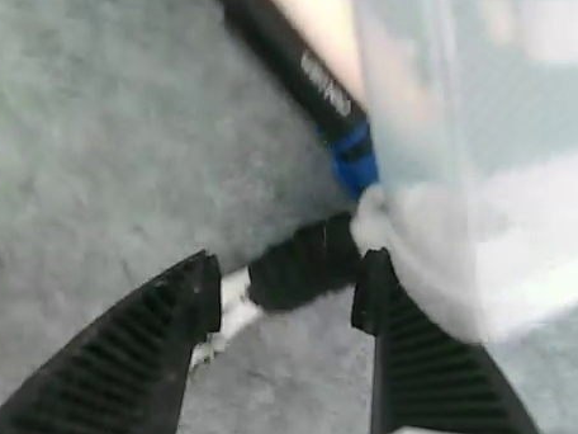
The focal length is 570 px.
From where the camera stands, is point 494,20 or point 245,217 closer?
Between point 245,217 and point 494,20, the nearer to the camera turns out to be point 494,20.

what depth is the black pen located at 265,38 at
Along the camera's viewing axis, the black pen located at 265,38 is 10.7 cm out.

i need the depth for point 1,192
Seen from the camera, point 1,192 lies at a depth of 13.5 cm.

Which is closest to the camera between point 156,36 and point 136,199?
Checking point 156,36 against point 136,199, the one with less depth is point 156,36.

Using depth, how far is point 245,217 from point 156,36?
From point 245,217 to point 156,36 it is 4.8 cm.

